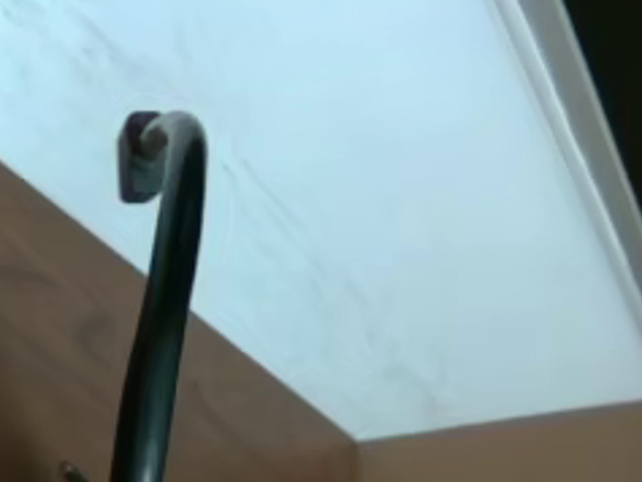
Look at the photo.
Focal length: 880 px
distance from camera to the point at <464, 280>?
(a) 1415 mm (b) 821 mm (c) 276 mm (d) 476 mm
(b) 821 mm
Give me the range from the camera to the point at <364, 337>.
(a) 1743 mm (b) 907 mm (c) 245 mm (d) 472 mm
(b) 907 mm
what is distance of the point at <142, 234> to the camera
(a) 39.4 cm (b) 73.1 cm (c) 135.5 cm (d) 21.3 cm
(b) 73.1 cm
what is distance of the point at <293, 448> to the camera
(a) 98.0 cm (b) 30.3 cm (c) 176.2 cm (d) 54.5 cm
(a) 98.0 cm
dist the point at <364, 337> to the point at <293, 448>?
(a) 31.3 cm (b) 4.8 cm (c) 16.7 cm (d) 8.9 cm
(c) 16.7 cm
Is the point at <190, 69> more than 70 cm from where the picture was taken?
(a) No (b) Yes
(a) No
